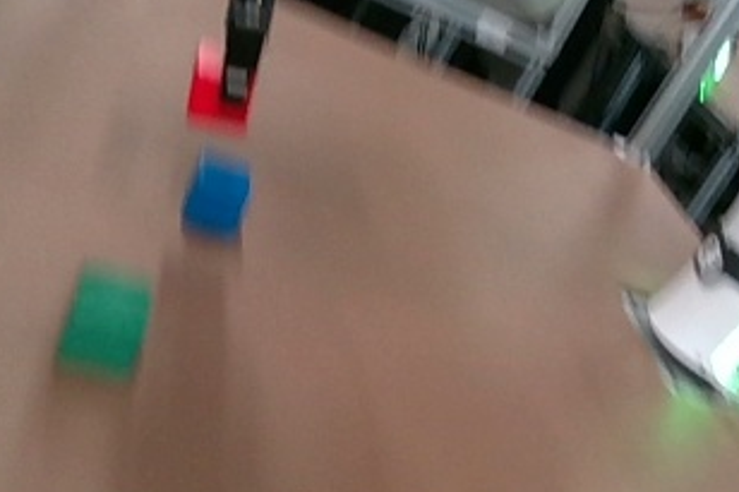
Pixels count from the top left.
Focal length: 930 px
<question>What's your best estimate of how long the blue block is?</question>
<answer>7.3 centimeters.</answer>
